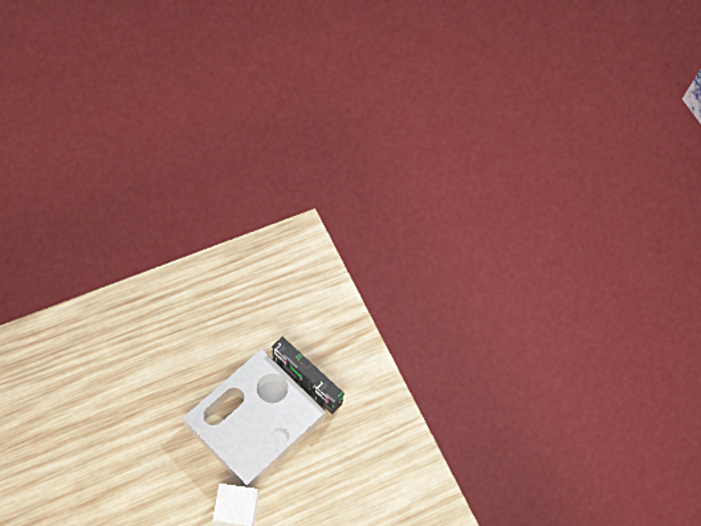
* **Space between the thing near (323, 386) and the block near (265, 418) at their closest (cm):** 0.9 centimeters
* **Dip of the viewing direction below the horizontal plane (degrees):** 62°
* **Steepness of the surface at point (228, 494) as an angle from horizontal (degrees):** 0°
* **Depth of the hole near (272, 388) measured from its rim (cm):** 2.9 centimeters
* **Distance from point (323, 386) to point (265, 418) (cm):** 8.4 centimeters
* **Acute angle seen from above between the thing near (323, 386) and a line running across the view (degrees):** 43°
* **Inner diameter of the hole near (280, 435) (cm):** 2.3 centimeters
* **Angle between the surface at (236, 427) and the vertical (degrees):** 90°
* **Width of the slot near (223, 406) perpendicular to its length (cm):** 2.7 centimeters
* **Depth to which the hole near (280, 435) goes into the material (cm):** 0.4 centimeters
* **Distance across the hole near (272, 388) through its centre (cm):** 4.1 centimeters
